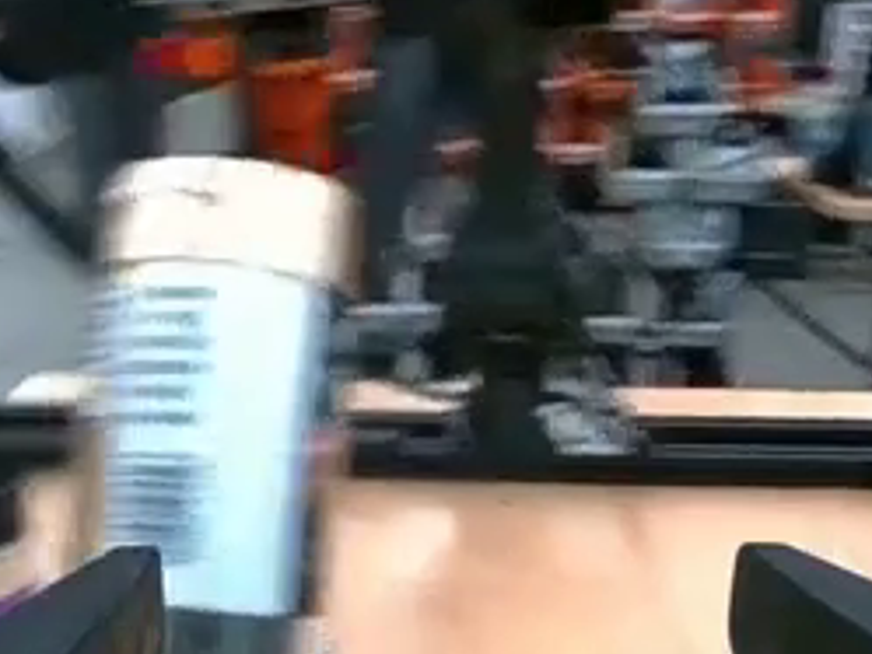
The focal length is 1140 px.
The true length of the printed white label, not its pixel size, is 65 mm.
The real-world width of the printed white label is close to 39 mm.
The depth of the printed white label is 217 mm.
